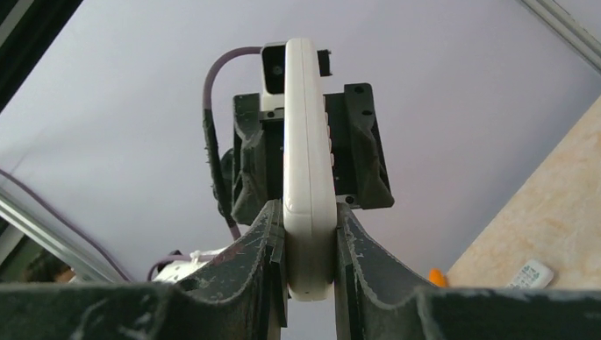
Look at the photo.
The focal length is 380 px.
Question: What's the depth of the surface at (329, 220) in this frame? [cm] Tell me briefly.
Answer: 11.4 cm, roughly.

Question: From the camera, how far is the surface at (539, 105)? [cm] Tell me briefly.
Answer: Depth: 75.9 cm.

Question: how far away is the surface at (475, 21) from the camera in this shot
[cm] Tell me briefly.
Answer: Around 73.9 cm.

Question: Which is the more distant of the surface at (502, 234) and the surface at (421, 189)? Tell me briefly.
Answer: The surface at (421, 189) is further.

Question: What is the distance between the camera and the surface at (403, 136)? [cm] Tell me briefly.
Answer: I'd say 78.3 cm.

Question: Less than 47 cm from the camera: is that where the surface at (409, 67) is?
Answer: no

